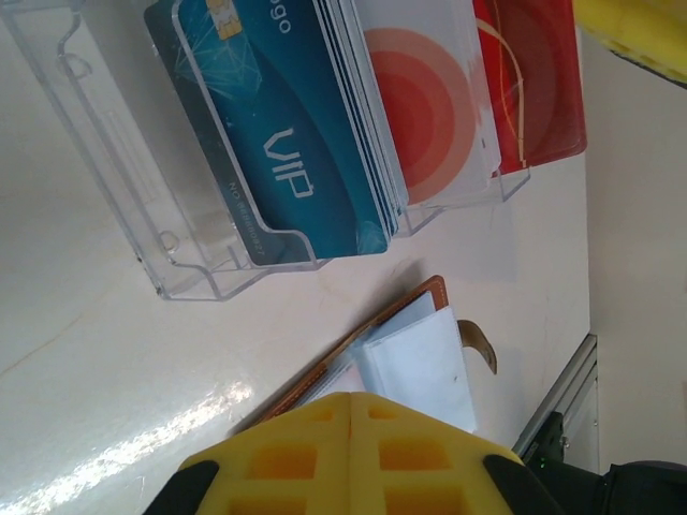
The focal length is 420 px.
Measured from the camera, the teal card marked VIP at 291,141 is 12.3 cm away.
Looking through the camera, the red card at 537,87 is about 13.3 cm away.
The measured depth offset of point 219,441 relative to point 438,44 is 6.0 cm.
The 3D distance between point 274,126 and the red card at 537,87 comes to 8.4 cm.
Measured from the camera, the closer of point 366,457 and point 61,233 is point 366,457.
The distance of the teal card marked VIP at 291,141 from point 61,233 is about 7.8 cm.
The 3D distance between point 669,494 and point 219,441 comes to 39.2 cm.
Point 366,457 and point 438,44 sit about 10.5 cm from each other.
